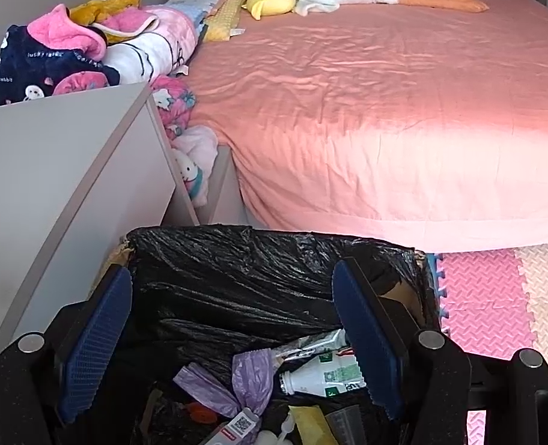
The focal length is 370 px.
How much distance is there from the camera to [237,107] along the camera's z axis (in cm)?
87.7

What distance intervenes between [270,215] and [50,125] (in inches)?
25.81

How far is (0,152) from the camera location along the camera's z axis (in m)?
0.381

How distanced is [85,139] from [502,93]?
97.6 centimetres

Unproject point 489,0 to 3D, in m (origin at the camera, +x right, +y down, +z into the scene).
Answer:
(1.062, -0.986, 1.290)

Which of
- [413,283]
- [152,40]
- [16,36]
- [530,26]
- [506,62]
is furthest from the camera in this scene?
[530,26]

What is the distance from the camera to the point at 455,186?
84.9cm

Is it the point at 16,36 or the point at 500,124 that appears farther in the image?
the point at 500,124

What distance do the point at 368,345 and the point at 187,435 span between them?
0.432 meters

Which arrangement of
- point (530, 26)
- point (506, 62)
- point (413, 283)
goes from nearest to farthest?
point (413, 283) < point (506, 62) < point (530, 26)

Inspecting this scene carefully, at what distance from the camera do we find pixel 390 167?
84.4 centimetres

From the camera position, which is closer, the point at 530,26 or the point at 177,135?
the point at 177,135

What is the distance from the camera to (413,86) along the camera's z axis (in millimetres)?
884

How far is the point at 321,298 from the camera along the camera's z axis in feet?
1.306

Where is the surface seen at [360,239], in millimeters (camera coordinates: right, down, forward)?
(80, 17, 336)

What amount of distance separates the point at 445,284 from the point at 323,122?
0.600 m

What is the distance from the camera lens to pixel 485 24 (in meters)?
1.103

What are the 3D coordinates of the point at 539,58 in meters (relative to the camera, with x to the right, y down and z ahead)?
(0.918, -0.500, 0.911)

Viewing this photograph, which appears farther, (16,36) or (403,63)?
(403,63)

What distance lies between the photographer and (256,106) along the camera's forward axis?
2.887 feet

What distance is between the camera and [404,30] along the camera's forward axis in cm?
111.0

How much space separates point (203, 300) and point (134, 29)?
2.421 ft

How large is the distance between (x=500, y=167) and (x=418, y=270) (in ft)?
2.197
